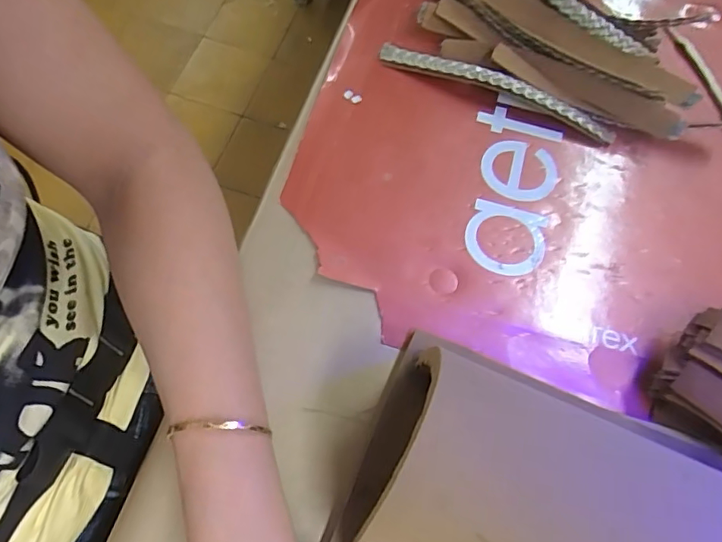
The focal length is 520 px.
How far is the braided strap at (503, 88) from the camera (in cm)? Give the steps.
Edges: (381, 47), (614, 135)
Actual span ~ 19.1 cm
Apparent span = sqrt((614 - 381)**2 + (135 - 47)**2) = 249 px
Depth = focal length * actual span / apparent span = 520 * 19.1 / 249 = 39.9 cm
